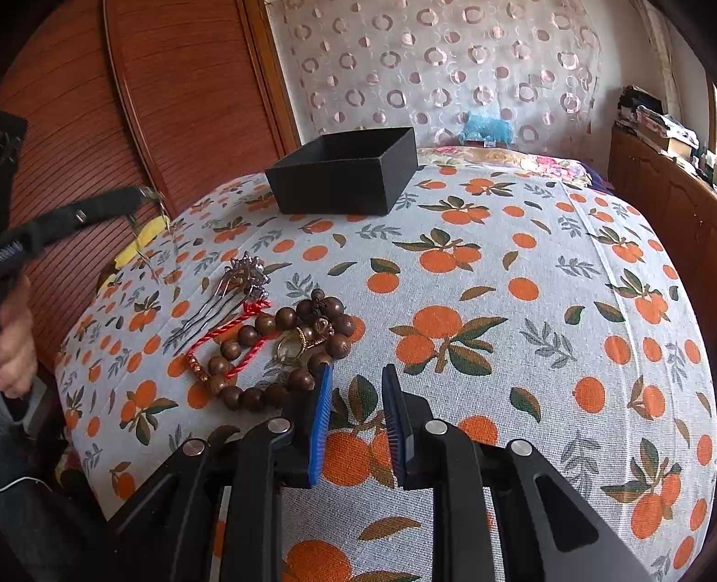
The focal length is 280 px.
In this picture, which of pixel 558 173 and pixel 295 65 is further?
pixel 295 65

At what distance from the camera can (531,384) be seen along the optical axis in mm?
114

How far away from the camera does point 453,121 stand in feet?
5.48

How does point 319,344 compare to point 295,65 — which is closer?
point 319,344

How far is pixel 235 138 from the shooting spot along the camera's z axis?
101.2cm

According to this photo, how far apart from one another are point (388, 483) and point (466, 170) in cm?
33.0

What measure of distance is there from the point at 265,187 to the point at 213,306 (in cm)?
26.1

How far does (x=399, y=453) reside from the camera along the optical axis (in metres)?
0.07

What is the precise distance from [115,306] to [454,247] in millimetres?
381

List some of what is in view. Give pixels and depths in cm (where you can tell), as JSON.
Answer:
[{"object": "silver comb", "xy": [245, 279], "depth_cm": 21.3}, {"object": "bed", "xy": [518, 252], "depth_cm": 18.4}, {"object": "red cord", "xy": [235, 322]}, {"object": "wooden bracelet", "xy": [286, 352]}]

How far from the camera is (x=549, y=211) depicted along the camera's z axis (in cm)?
21.8

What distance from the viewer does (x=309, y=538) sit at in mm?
82

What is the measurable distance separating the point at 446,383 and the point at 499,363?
0.03 metres

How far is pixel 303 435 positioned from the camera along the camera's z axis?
0.244 feet

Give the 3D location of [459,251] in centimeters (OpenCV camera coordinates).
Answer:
(7.4, -2.9, 19.6)

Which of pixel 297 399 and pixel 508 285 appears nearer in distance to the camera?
pixel 297 399

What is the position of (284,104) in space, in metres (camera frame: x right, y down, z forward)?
(-0.600, -1.542, 1.880)

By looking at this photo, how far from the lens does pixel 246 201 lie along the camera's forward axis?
365 mm
